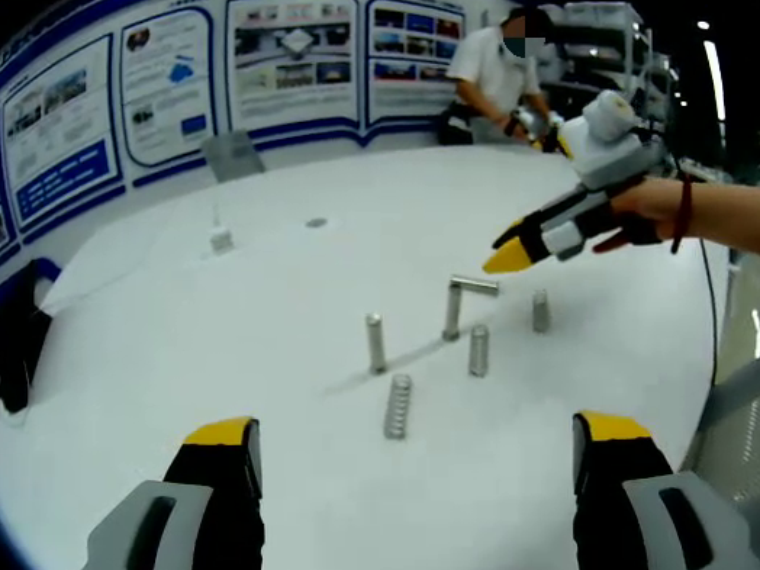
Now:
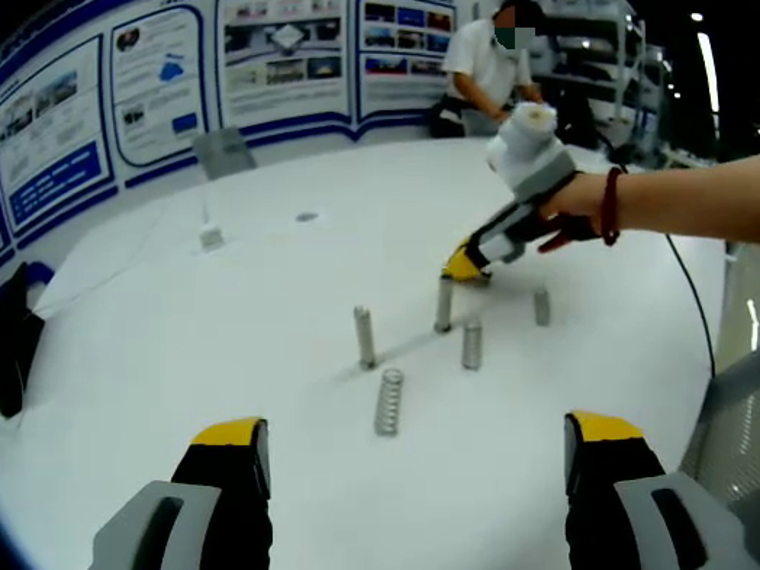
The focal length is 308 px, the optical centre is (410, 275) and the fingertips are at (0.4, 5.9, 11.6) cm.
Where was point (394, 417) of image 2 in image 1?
[402, 421]
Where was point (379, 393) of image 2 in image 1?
[388, 398]
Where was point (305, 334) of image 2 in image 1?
[315, 339]
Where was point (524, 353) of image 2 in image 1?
[531, 360]
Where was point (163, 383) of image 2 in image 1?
[170, 385]
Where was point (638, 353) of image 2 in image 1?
[644, 360]
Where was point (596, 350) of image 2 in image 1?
[603, 357]
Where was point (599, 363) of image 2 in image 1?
[605, 370]
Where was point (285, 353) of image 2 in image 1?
[294, 358]
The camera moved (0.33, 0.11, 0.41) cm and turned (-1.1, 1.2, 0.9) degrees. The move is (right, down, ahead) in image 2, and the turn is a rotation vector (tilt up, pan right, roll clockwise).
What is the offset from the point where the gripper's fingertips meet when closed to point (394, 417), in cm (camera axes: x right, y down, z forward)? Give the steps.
In image 1: (402, 421)
Lens distortion: small
Corrected for the turn = (402, 421) rotated by (1.1, -1.2, -0.9) degrees = (398, 414)
Disparity in x = 398 - 394 = 4 px, too small to triangulate
Depth by eye ~ 20.5 cm
Right of the camera ~ -1.2 cm
Down from the camera ~ 10.2 cm
From the fingertips = (right, down, depth) - fingertips = (-1.2, 10.2, 20.5) - (0.4, 5.9, 11.6) = (-1.6, 4.3, 8.9) cm
Between the fingers? no
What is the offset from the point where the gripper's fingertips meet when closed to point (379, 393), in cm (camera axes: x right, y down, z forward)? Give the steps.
In image 1: (388, 398)
Lens distortion: small
Corrected for the turn = (388, 398) rotated by (1.1, -1.2, -0.9) degrees = (384, 392)
Disparity in x = 384 - 379 = 5 px, too small to triangulate
Depth by eye ~ 22.4 cm
Right of the camera ~ -2.4 cm
Down from the camera ~ 9.1 cm
From the fingertips = (right, down, depth) - fingertips = (-2.4, 9.1, 22.4) - (0.4, 5.9, 11.6) = (-2.8, 3.2, 10.8) cm
Between the fingers? no
